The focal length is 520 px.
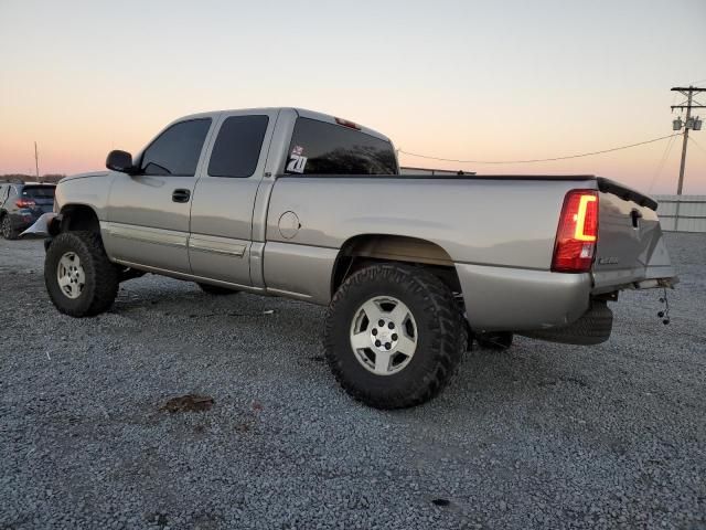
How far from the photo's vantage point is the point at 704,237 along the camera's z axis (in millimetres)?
22062

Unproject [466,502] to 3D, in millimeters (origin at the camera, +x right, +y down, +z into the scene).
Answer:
(505, 1062, 2316)

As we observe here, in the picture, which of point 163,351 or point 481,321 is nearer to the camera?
point 481,321

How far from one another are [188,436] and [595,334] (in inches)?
98.2

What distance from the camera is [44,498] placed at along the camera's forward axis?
2.21 m

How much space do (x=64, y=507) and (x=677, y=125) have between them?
43.9m

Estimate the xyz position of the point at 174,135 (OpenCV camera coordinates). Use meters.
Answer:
(-1.69, -1.23, 4.93)

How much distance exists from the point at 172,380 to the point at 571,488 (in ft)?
8.55

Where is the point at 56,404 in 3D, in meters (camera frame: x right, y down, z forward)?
(-1.81, 0.85, 3.17)

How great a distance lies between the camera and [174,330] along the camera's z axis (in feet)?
16.3

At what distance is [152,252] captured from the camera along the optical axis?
4758mm

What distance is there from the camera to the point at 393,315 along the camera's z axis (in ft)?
10.8

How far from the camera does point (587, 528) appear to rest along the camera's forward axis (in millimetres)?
2156

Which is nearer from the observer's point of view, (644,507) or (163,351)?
(644,507)

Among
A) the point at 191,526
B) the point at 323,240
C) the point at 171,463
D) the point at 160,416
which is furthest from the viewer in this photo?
the point at 323,240

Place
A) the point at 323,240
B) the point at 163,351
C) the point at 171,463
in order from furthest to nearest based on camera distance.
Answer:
the point at 163,351 → the point at 323,240 → the point at 171,463

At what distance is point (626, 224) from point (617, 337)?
2.53 m

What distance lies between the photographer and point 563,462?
8.89 ft

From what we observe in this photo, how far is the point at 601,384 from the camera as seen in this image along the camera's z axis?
3904 millimetres

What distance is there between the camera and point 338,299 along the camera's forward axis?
3445 mm

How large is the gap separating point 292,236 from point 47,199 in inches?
518

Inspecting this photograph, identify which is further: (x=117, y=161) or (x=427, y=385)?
(x=117, y=161)

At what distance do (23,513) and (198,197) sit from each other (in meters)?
2.77
